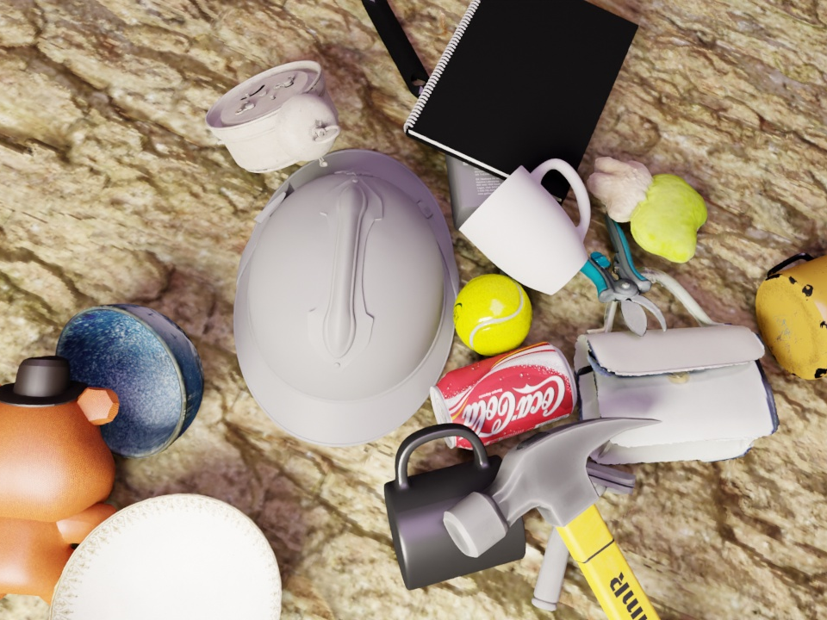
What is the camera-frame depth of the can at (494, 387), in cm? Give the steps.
Edge pixels: (436, 420), (573, 372)
Physical size across the view ≈ 11.5 cm
Size in the image = √((573 - 436)² + (420 - 372)²) = 145 px
Focal length ≈ 790 px
Distance from the camera = focal length · physical size / size in the image = 790 · 11.5 / 145 = 62.7 cm
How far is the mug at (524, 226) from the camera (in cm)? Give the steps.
Edge pixels: (579, 176), (493, 264)
Physical size across the view ≈ 9.9 cm
Size in the image = √((579 - 493)² + (264 - 176)²) = 123 px
Distance from the camera = focal length · physical size / size in the image = 790 · 9.9 / 123 = 63.6 cm
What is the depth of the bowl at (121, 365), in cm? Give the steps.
Edge pixels: (91, 307), (168, 447)
Physical size across the view ≈ 11.8 cm
Size in the image = √((168 - 91)² + (447 - 307)²) = 160 px
Distance from the camera = focal length · physical size / size in the image = 790 · 11.8 / 160 = 58.3 cm
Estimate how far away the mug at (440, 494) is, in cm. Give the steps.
Edge pixels: (427, 427), (469, 573)
Physical size across the view ≈ 11.1 cm
Size in the image = √((469 - 427)² + (573 - 427)²) = 152 px
Distance from the camera = focal length · physical size / size in the image = 790 · 11.1 / 152 = 57.7 cm
